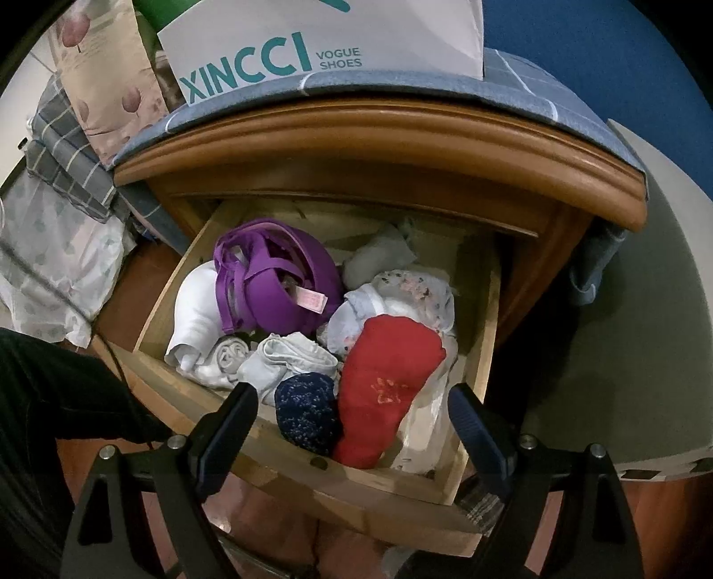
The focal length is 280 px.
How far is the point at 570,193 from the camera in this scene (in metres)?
0.09

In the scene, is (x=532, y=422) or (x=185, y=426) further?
(x=532, y=422)

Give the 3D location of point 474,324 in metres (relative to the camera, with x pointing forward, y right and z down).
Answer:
(0.260, 0.126, 0.017)

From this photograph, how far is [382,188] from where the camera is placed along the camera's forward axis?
0.566 ft

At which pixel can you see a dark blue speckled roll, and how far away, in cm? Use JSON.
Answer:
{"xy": [306, 412], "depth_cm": 18.1}

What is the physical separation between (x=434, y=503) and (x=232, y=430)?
0.15 metres

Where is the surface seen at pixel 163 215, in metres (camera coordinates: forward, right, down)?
(0.297, -0.258, -0.126)

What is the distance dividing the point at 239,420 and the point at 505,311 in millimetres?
246

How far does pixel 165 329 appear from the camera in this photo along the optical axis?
0.946 feet

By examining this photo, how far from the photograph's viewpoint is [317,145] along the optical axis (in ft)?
0.40

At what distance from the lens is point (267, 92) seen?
0.375 feet

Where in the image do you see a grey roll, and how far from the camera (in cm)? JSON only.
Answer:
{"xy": [378, 261], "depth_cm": 24.5}

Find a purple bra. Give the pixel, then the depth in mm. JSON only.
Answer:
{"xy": [271, 278], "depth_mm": 218}

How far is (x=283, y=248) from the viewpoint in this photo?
234mm

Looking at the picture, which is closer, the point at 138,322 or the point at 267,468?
the point at 267,468

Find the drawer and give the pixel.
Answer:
(308, 463)

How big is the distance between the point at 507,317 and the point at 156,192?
43.2cm

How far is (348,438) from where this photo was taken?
18.1 centimetres

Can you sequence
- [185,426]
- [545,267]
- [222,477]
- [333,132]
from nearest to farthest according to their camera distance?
[222,477]
[333,132]
[185,426]
[545,267]

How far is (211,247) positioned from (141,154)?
0.590 feet

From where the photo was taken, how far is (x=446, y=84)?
0.292 ft
